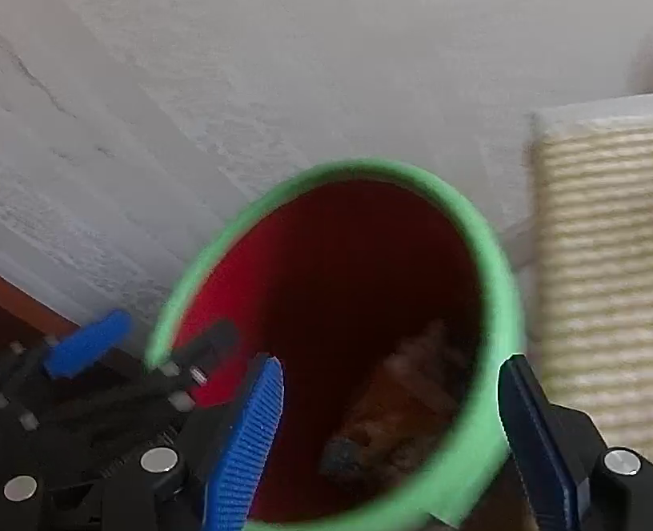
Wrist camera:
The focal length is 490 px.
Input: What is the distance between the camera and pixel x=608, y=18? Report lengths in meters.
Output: 0.428
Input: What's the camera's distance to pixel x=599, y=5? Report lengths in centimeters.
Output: 41.6
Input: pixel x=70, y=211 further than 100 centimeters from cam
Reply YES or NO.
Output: NO
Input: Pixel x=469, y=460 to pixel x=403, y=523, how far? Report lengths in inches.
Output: 1.7
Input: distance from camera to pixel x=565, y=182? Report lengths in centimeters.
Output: 27.1
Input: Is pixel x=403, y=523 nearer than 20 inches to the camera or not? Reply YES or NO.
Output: YES
